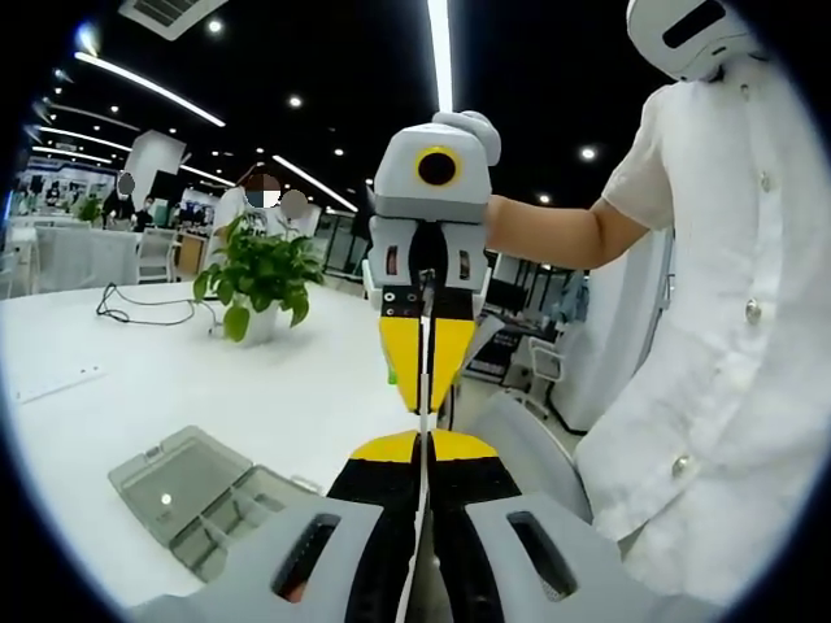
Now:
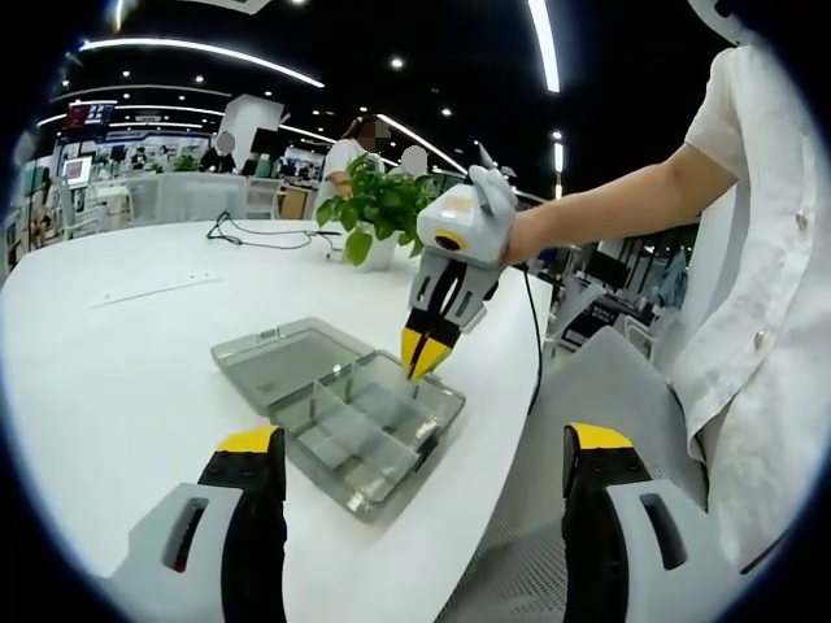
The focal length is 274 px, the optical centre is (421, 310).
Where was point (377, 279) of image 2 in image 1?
[258, 356]
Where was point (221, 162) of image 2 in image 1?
[121, 208]
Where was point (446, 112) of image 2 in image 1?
[338, 152]
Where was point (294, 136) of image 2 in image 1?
[193, 178]
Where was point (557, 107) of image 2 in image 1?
hidden
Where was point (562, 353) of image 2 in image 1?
[470, 385]
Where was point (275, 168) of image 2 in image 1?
[173, 214]
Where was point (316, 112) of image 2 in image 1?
[215, 153]
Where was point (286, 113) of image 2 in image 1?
[187, 153]
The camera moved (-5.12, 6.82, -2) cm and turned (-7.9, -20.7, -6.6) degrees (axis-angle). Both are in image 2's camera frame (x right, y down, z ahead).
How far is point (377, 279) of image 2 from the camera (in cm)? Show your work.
Same point in image 1: (258, 356)
Lens distortion: too large to triangulate
Depth ≈ 69.1 cm
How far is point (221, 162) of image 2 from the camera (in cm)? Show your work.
Same point in image 1: (121, 208)
Lens distortion: too large to triangulate
Depth ≈ 252.4 cm
